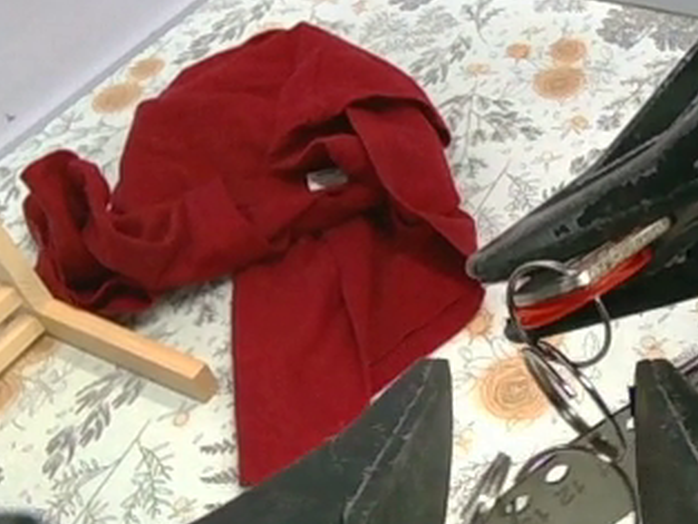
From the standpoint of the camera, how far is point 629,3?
75.6 centimetres

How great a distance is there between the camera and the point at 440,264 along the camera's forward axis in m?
0.584

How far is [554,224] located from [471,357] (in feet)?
1.331

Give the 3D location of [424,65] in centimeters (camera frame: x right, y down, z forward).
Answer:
(6.1, -15.3, 75.1)

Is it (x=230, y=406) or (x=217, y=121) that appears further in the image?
(x=217, y=121)

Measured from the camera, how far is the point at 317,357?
0.556 m

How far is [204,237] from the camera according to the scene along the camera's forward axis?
24.12 inches

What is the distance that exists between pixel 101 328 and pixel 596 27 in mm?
423

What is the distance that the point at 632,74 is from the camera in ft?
2.246

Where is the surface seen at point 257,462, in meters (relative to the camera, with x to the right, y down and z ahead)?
(-0.044, 0.103, 0.518)

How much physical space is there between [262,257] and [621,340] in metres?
0.232

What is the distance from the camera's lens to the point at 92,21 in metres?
0.858

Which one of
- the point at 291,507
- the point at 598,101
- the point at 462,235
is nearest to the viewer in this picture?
the point at 291,507

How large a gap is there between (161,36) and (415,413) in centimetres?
80.2

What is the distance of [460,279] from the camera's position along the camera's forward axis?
57.5 centimetres

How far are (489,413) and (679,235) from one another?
15.45 inches

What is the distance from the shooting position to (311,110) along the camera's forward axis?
2.110 ft

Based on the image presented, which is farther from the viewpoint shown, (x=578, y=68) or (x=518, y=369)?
(x=578, y=68)

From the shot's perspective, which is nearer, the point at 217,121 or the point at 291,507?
the point at 291,507

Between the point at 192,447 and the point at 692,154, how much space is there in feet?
1.505

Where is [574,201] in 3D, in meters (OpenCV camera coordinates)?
(0.033, -0.009, 0.139)

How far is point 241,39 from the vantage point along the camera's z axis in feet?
2.749

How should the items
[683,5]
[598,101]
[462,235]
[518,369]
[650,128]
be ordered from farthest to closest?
[683,5] > [598,101] > [462,235] > [518,369] > [650,128]
